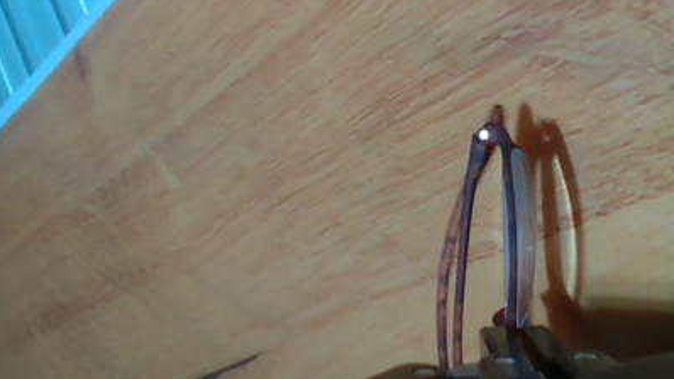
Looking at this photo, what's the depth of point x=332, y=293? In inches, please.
11.6 inches.

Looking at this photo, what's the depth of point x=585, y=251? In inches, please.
8.7 inches.

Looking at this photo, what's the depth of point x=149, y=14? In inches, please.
13.0 inches.

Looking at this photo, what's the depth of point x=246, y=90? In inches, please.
11.9 inches.

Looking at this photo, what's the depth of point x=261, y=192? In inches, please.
12.2 inches.

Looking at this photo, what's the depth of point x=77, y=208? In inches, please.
16.0 inches.

